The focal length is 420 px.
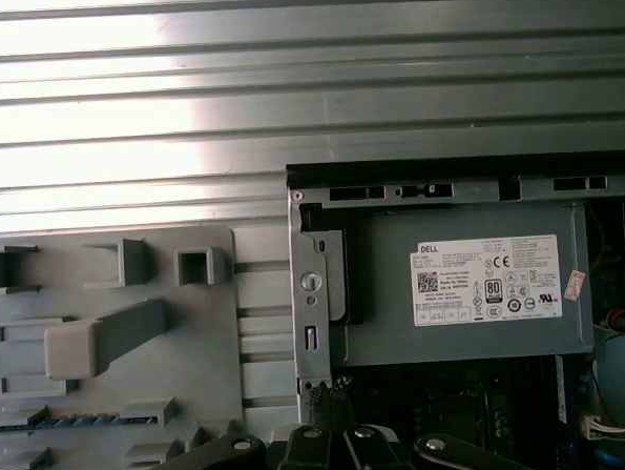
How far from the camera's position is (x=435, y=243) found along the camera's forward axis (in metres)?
0.214

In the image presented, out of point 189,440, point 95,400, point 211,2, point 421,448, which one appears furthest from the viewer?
point 211,2

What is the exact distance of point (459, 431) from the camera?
345 millimetres

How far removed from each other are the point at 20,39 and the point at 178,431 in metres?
0.379

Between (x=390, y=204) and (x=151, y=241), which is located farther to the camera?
(x=151, y=241)

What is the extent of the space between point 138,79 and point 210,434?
320 mm

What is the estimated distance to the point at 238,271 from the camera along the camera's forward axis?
367 millimetres

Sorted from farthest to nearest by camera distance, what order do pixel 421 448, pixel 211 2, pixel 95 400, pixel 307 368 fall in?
pixel 211 2
pixel 95 400
pixel 307 368
pixel 421 448

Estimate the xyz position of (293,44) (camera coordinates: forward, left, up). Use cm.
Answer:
(37.7, 1.7, 17.2)

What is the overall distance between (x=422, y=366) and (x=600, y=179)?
0.203 meters

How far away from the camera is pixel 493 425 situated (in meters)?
0.349

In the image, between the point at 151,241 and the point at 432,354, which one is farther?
the point at 151,241

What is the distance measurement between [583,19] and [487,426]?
37.4 centimetres

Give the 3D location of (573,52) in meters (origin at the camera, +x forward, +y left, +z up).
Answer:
(0.384, -0.238, 0.167)

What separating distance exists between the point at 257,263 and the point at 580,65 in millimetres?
344

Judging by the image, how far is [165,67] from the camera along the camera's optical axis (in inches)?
14.68

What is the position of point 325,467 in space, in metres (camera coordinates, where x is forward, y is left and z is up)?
(0.089, -0.003, -0.050)

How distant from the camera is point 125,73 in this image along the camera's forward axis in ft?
1.220

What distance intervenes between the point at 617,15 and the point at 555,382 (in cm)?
33.4

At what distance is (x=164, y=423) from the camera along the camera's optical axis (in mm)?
329

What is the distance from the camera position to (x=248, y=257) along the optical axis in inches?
14.46

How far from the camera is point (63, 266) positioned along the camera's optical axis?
0.356m
